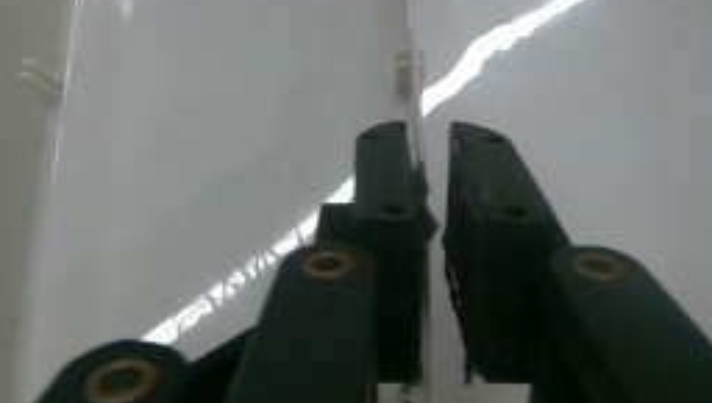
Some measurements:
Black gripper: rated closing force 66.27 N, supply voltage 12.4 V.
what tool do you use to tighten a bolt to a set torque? A torque wrench
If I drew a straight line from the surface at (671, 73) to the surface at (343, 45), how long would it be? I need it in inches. 3.0
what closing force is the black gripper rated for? 66.27 N
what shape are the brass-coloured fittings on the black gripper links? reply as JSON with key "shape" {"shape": "ring"}
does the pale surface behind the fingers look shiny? Yes, it looks glossy
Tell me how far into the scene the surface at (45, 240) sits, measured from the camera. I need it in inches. 4.8
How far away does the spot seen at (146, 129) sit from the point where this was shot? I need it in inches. 5.4
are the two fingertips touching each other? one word No
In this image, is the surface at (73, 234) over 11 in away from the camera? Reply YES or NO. NO.
